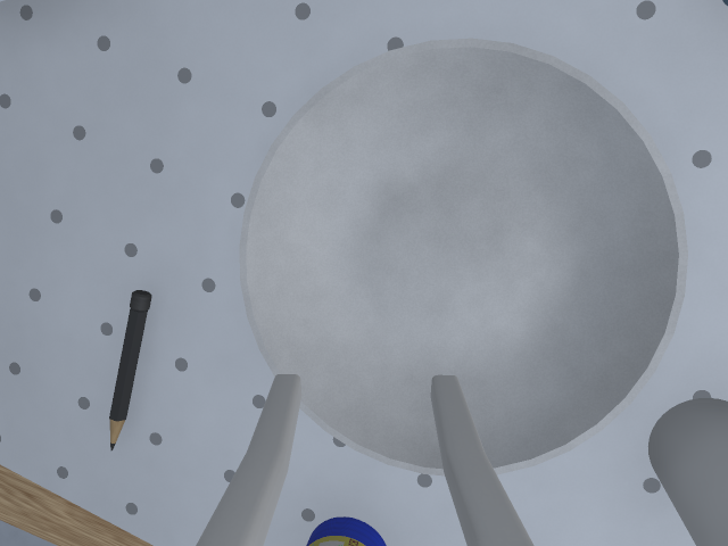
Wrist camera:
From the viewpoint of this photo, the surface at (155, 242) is 24.9 cm away.
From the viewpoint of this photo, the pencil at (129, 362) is 25.0 cm away.
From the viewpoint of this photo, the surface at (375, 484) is 24.4 cm away.
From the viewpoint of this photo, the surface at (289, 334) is 21.6 cm away.
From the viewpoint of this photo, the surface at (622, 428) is 22.0 cm away.
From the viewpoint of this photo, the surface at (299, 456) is 24.9 cm away.
